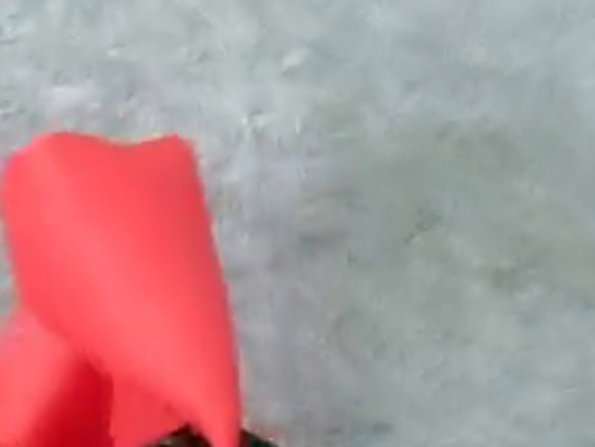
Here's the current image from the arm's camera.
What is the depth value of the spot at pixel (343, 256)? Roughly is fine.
~285 mm

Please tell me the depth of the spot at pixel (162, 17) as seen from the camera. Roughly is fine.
~305 mm

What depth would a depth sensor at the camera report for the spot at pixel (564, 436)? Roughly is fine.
~271 mm

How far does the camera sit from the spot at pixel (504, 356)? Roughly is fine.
~276 mm

